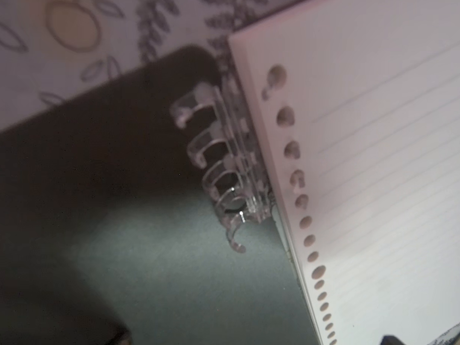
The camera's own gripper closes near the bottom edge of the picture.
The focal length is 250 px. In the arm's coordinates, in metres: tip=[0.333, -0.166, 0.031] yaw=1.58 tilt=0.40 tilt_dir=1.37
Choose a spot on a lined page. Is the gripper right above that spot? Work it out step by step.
Lined page: pixel (429, 84)
Going straight down, the gripper lands at: (245, 302)
Offset right in the image ≈ 0.066 m
Offset up in the image ≈ 0.079 m
Image right, in the arm's axes = (cos(yaw), sin(yaw)) = (cos(1.58), sin(1.58)) = (-0.009, 1.000)
Image up, in the arm's axes = (-sin(yaw), cos(yaw)) = (-1.000, -0.009)
Move = offset right · image right + offset up · image up = 0.066 · (-0.009, 1.000) + 0.079 · (-1.000, -0.009) = (-0.080, 0.065) m
Goal = tip + move = (0.333, -0.166) + (-0.080, 0.065) = (0.253, -0.101) m
Distance to move = √((-0.080)² + 0.065²) = 0.103 m
Lined up (within 0.02 m)? 0.103 ≥ 0.02, so no
